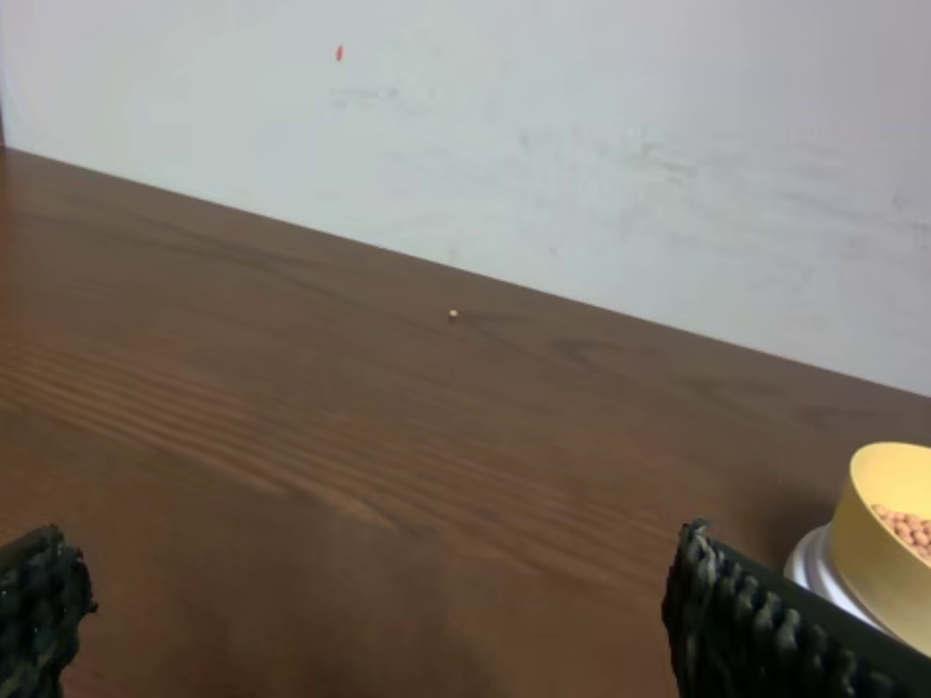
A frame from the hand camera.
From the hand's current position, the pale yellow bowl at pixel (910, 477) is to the right.
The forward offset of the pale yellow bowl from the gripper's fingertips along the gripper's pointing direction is 0.185 m.
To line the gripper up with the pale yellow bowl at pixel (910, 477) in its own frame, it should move 0.266 m to the right and 0.124 m down.
